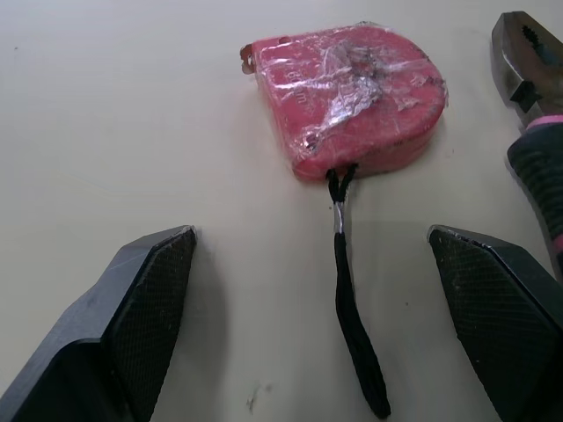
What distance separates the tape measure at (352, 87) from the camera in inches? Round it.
4
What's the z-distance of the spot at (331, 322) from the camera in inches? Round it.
3
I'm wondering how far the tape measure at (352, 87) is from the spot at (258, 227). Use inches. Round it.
2
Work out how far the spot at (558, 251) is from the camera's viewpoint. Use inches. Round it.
4
